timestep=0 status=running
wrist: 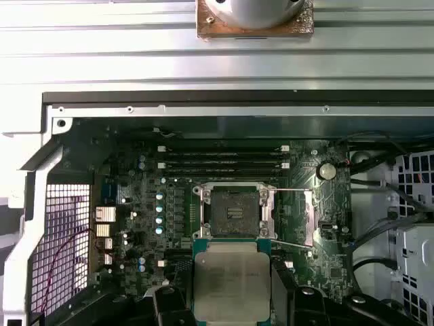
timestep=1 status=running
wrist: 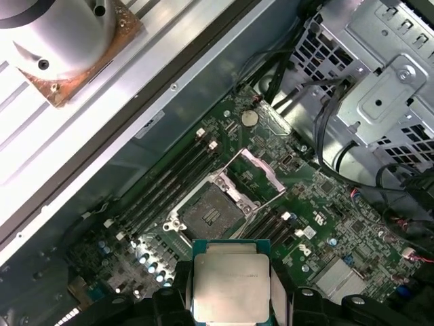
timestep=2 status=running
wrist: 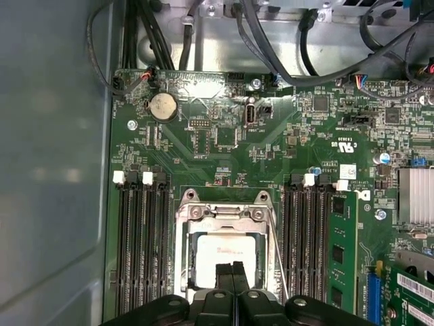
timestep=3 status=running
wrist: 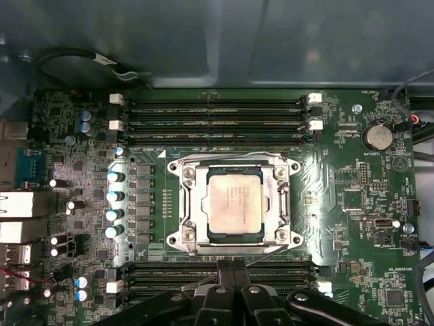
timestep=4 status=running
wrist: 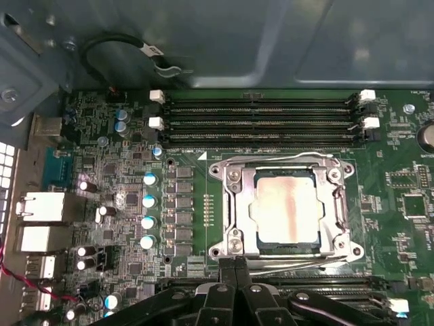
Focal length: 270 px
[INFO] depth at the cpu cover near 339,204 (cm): 18.0
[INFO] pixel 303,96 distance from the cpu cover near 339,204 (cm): 8.3
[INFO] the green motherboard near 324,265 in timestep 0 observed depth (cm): 32.4
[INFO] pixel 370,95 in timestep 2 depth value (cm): 19.7
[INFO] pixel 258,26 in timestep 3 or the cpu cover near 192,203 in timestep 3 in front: pixel 258,26 in timestep 3
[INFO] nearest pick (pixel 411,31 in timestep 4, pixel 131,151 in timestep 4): pixel 411,31 in timestep 4
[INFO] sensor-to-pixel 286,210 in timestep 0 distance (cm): 32.9
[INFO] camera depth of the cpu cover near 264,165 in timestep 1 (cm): 31.4
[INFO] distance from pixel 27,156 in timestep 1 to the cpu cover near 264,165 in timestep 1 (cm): 30.2
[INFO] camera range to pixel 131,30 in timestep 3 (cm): 14.3
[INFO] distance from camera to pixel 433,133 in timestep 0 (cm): 30.7
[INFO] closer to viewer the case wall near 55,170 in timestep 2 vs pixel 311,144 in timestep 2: case wall near 55,170 in timestep 2
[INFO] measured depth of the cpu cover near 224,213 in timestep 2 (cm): 20.0
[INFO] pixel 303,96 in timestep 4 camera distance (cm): 20.1
